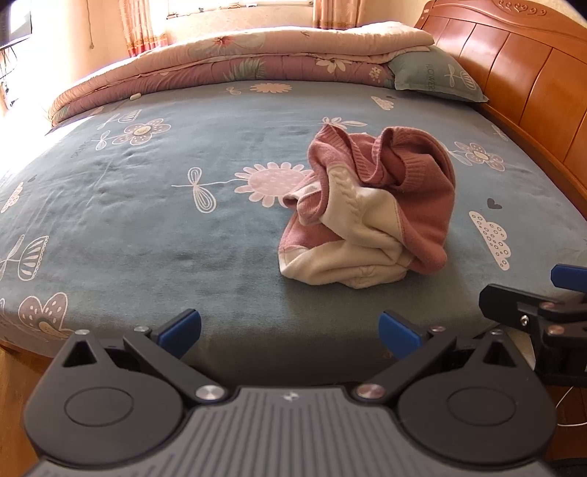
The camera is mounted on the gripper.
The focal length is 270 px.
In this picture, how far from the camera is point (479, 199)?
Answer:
17.7 inches
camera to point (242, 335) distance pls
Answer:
11.3 inches
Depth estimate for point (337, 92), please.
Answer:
33.0 inches
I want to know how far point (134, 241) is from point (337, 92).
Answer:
32.2 inches
